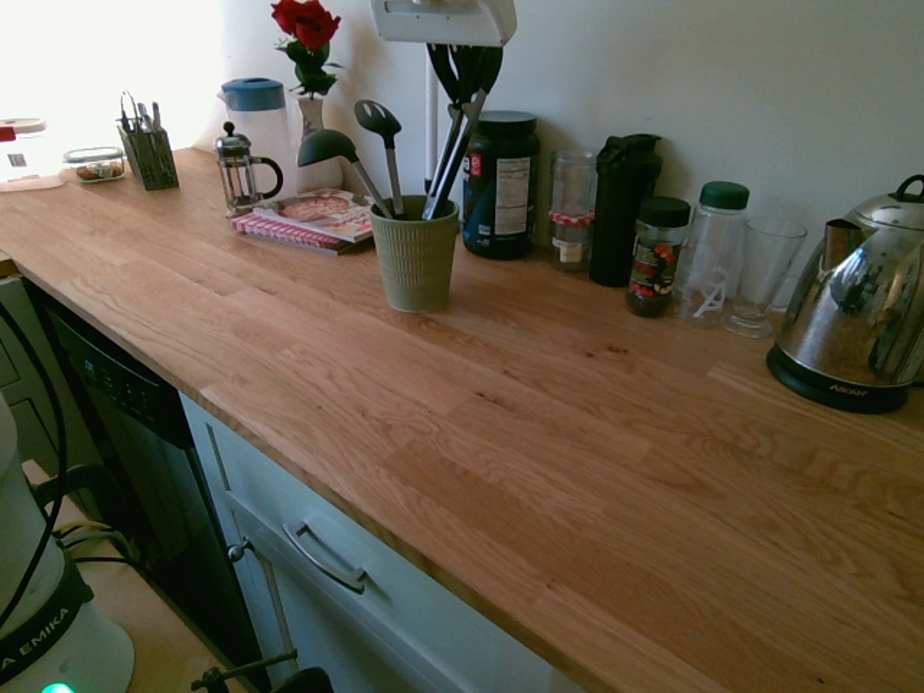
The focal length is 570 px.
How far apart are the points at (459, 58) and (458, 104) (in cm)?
7.7
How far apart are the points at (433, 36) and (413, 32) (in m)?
0.031
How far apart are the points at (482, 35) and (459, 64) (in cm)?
6.6
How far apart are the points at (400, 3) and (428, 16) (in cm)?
4.2
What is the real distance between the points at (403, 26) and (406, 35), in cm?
1.1
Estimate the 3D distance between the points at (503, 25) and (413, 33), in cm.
13.6
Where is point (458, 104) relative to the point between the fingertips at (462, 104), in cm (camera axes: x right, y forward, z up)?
-0.6, -0.4, -0.2
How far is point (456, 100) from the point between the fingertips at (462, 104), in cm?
1.4
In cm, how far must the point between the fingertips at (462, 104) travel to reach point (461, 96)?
2.7
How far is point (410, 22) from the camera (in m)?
0.739
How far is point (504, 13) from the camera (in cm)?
67.7
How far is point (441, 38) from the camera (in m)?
0.736
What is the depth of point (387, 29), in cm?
76.5
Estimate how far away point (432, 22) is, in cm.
72.4
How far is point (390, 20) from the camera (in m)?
0.752
